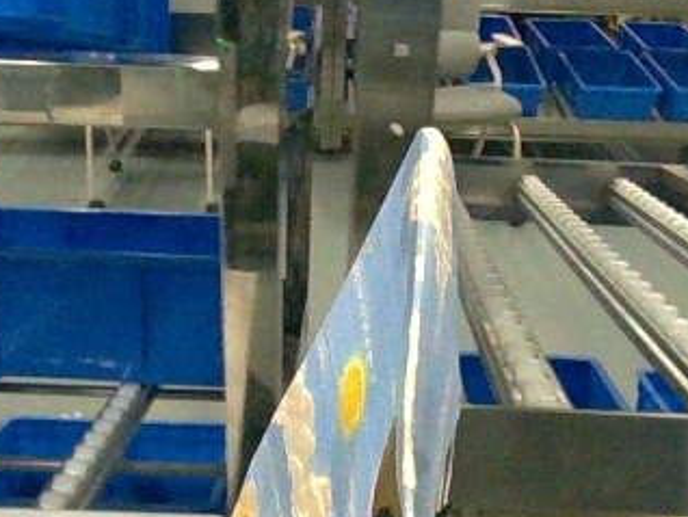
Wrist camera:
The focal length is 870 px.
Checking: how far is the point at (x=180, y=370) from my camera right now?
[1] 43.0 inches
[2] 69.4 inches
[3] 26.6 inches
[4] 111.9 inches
1
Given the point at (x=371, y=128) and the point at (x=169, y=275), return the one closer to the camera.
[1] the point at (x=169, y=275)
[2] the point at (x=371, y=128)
2
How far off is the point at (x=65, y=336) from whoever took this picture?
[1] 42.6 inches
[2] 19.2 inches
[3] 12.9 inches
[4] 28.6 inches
1
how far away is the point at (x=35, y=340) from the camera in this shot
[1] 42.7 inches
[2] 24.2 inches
1
